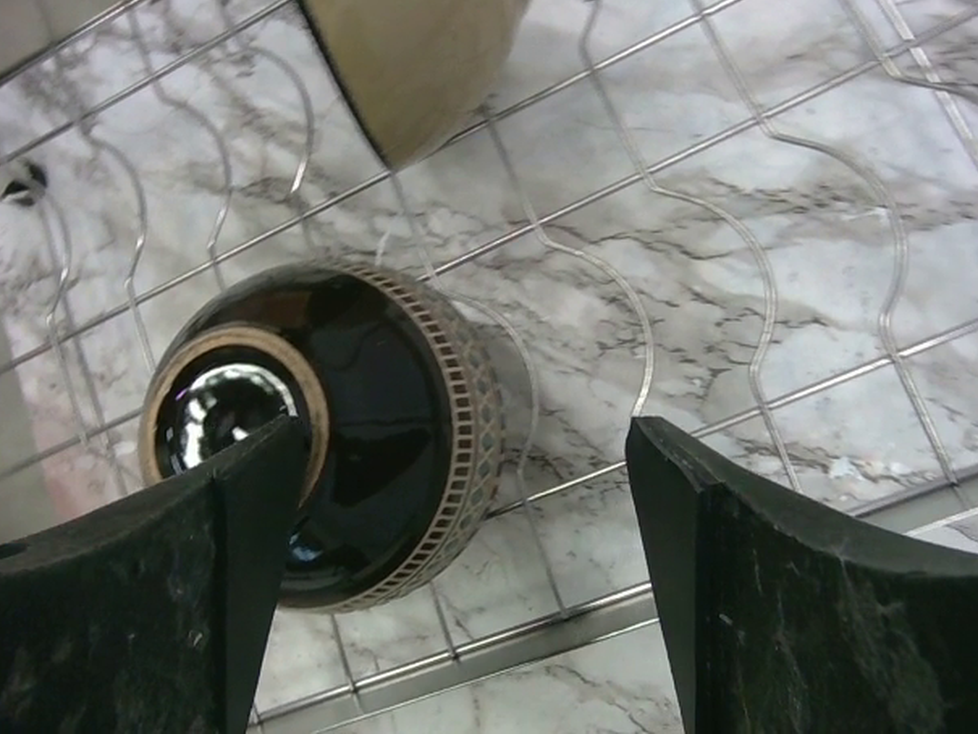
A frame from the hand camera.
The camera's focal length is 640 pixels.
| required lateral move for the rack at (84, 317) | Left |
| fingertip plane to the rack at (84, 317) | 12.6 centimeters |
